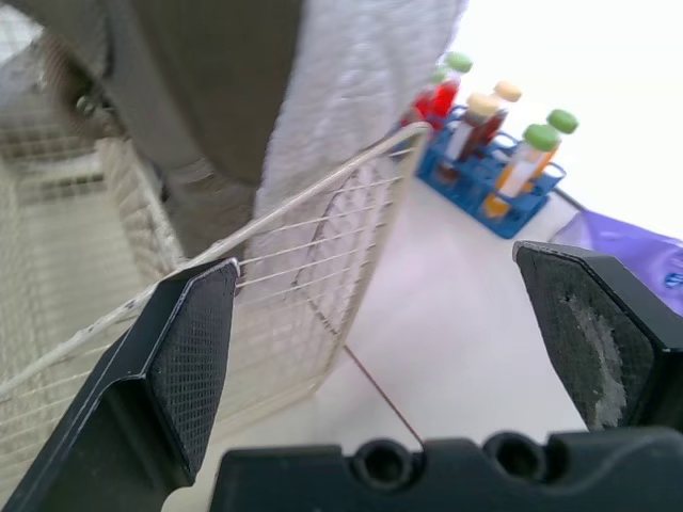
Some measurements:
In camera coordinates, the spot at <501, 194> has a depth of 44.9 centimetres.
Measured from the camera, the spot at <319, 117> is 12.5 centimetres away.
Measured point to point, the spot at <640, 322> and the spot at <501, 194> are 41.3 centimetres apart.
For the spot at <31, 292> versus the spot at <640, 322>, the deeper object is the spot at <31, 292>.
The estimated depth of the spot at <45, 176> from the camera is 36.5 centimetres.
